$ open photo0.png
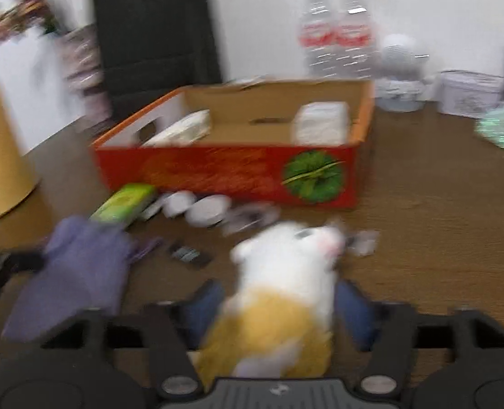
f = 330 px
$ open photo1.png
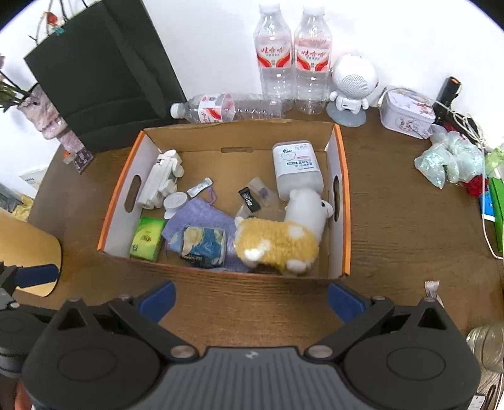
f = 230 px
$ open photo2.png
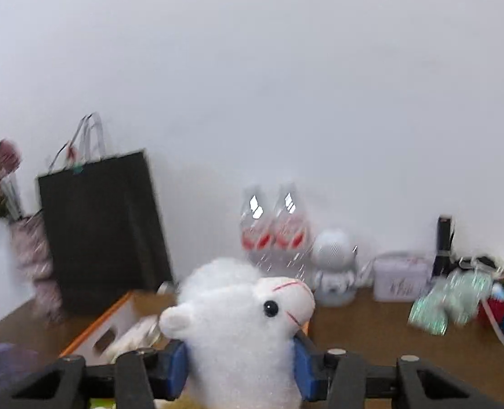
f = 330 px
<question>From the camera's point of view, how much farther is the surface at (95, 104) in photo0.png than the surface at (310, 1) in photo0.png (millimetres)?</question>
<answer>212 millimeters</answer>
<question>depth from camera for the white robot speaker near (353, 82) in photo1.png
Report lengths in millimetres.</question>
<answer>311 millimeters</answer>
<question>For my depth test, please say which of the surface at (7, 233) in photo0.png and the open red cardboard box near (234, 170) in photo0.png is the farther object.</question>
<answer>The surface at (7, 233) in photo0.png</answer>
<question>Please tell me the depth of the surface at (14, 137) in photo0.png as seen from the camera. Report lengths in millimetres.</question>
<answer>462 millimeters</answer>
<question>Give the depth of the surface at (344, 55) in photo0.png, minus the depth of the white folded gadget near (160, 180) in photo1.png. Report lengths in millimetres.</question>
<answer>157 millimeters</answer>
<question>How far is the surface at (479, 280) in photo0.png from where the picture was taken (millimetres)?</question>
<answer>218 millimeters</answer>
